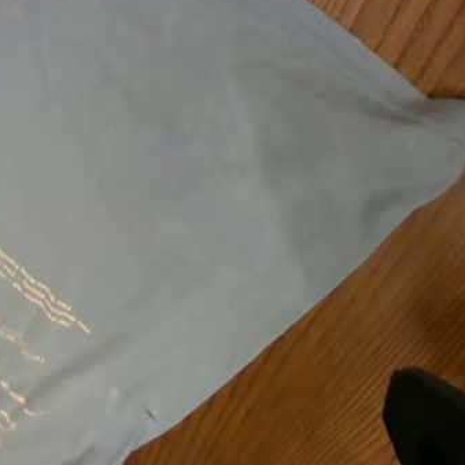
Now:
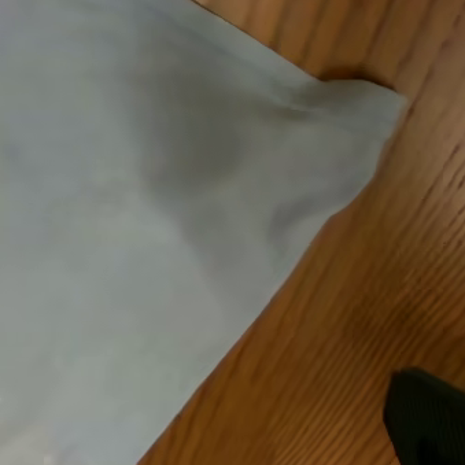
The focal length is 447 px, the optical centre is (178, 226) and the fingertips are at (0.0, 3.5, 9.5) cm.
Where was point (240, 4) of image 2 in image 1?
[376, 30]
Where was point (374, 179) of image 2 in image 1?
[457, 183]
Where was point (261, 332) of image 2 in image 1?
[334, 303]
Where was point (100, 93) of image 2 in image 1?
[244, 83]
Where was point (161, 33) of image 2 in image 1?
[304, 43]
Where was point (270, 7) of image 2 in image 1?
[400, 36]
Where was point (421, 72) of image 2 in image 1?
out of view
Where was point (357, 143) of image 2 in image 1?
[450, 149]
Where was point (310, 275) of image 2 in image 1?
[388, 257]
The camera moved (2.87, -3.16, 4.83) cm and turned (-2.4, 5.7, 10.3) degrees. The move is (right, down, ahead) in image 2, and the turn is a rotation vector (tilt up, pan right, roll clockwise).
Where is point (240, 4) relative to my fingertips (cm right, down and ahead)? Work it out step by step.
Match in image 1: (376, 30)
Lens distortion: small
With the camera's turn undone = (376, 30) rotated by (2.4, -5.7, -10.3) degrees = (290, -14)
Disparity in x = 290 - 240 = 50 px
Pixels from centre = 290 - 178 = 112 px
Depth = (focal length * move right - pixels from centre * move ahead) / disparity = (447 * 2.87 - 112 * 4.83) / 50 = (1282.89 - 540.96) / 50 = 741.93 / 50 = 14.8 cm
Right of the camera = (x - centre x) * depth / focal length = (240 - 178) * 14.8 / 447 = 2.1 cm
Down from the camera = (y - centre y) * depth / focal length = (4 - 226) * 14.8 / 447 = -7.4 cm
Offset = (right, down, depth) - fingertips = (2.1, -7.4, 14.8) - (0.0, 3.5, 9.5) = (2.1, -10.9, 5.3) cm
Would closing now pinch that exact spot? no
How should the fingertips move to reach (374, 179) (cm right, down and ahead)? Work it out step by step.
Match in image 1: (457, 183)
Lens distortion: small
With the camera's turn undone = (457, 183) rotated by (2.4, -5.7, -10.3) degrees = (388, 124)
Disparity in y = 124 - 179 = -55 px
Pixels from centre = 124 - 226 = -102 px
Depth = (focal length * move down - pixels from centre * move ahead) / disparity = (447 * (-3.16) - (-102) * 4.83) / (-55) = (-1412.52 - (-492.66)) / (-55) = -919.86 / (-55) = 16.7 cm
Right of the camera = (x - centre x) * depth / focal length = (374 - 178) * 16.7 / 447 = 7.3 cm
Down from the camera = (y - centre y) * depth / focal length = (179 - 226) * 16.7 / 447 = -1.8 cm
Offset = (right, down, depth) - fingertips = (7.3, -1.8, 16.7) - (0.0, 3.5, 9.5) = (7.3, -5.3, 7.2) cm
Would closing now pinch that exact spot? no
